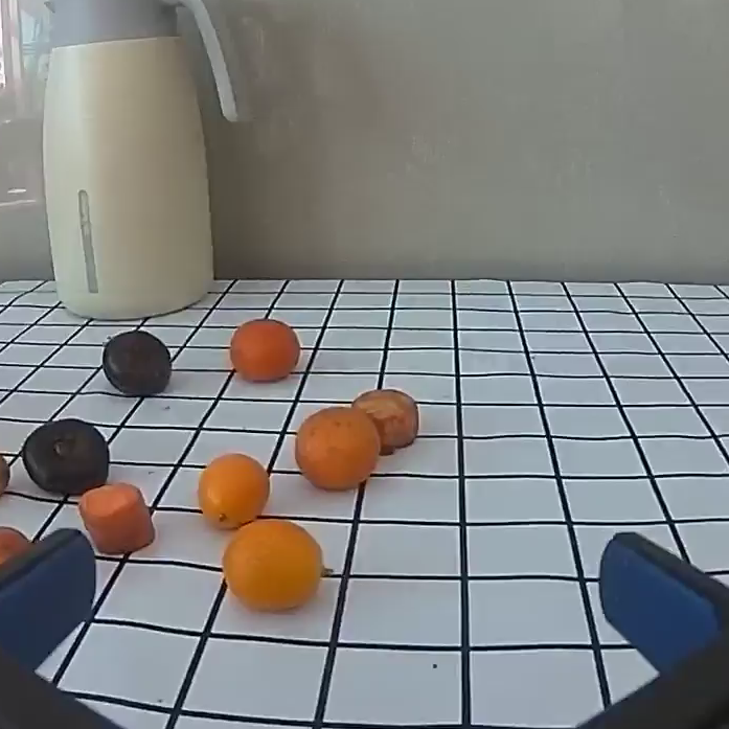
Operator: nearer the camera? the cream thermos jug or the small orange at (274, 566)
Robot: The small orange.
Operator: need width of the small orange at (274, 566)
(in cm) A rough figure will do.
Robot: It measures about 4 cm.
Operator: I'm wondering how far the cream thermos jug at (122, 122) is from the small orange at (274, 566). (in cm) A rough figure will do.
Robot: Around 39 cm.
